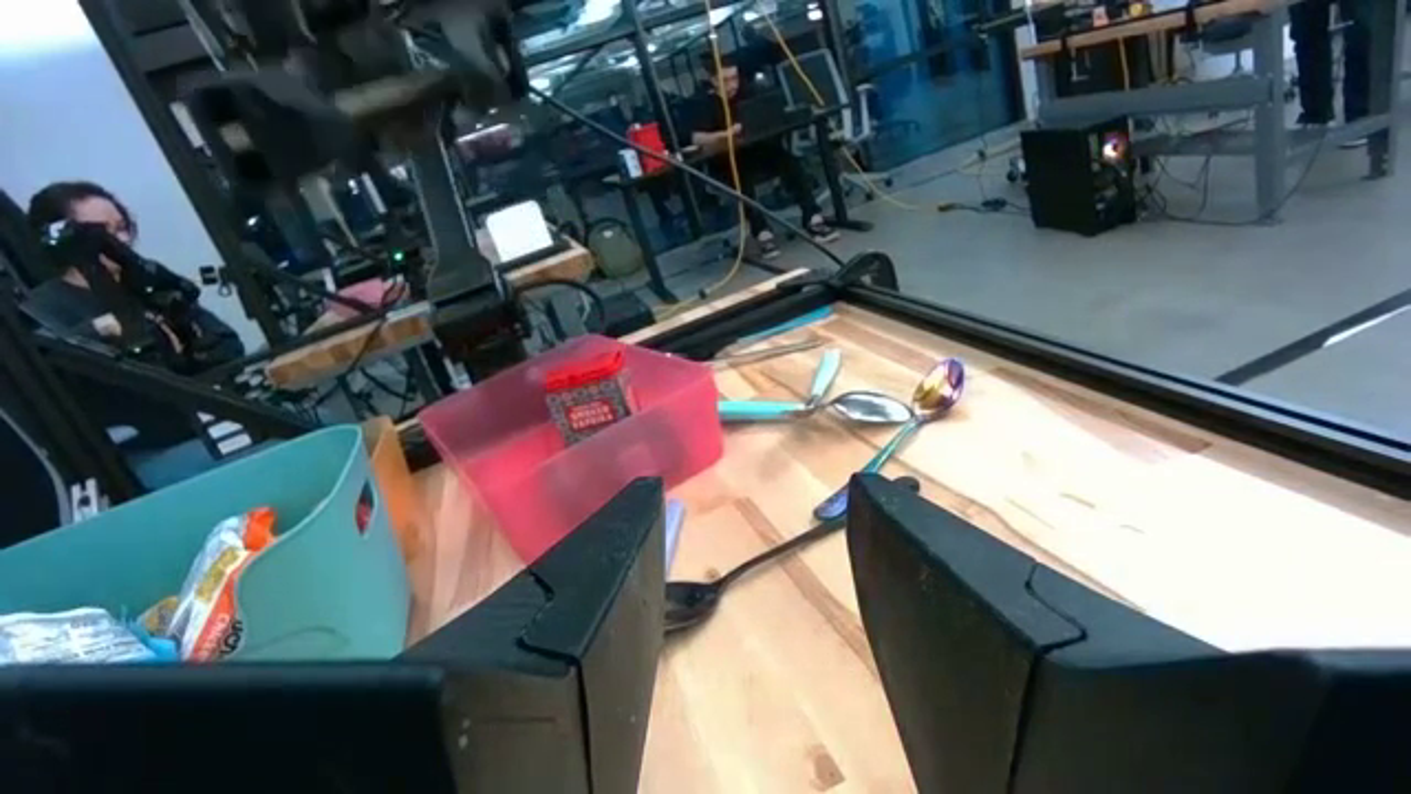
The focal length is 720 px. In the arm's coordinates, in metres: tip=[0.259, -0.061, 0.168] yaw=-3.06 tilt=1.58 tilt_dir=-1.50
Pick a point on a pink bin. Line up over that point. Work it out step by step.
Pink bin: pixel (541, 481)
Where the gripper would land: below the picture
Offset right in the picture ~ -0.158 m
Offset up in the picture ~ 0.316 m
Picture right, in the arm's axes = (cos(yaw), sin(yaw)) = (cos(-3.06), sin(-3.06)) = (-0.997, -0.082)
Picture up, in the arm's axes = (-sin(yaw), cos(yaw)) = (0.082, -0.997)
Move = offset right * picture right + offset up * picture up = -0.158 * (-0.997, -0.082) + 0.316 * (0.082, -0.997) = (0.183, -0.302) m
New position = tip + move = (0.259, -0.061) + (0.183, -0.302) = (0.442, -0.363) m
Distance to move = sqrt(0.183**2 + (-0.302)**2) = 0.353 m
Lined up to begin with (within 0.02 m)? 0.353 >= 0.02, so no
